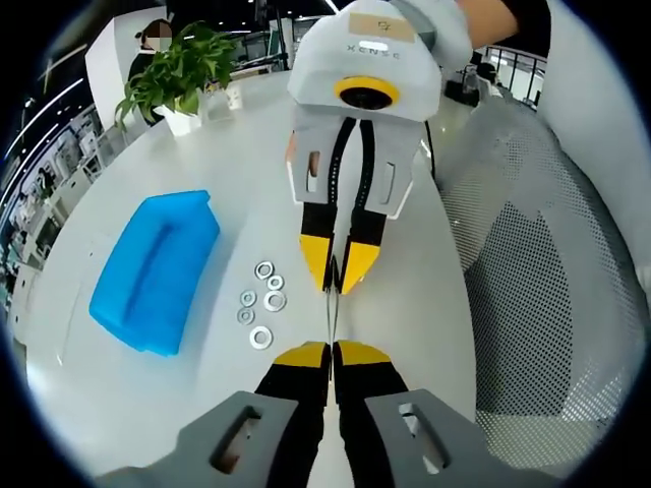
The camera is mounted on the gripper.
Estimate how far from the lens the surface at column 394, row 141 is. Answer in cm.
11.8 centimetres.
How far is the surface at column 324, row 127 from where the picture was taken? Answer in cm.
12.0 centimetres.
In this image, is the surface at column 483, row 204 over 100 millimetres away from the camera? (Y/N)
Y.
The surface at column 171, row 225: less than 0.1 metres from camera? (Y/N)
N.
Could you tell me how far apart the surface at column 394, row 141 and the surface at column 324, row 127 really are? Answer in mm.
44 millimetres.
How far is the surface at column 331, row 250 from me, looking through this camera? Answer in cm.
14.8 centimetres.
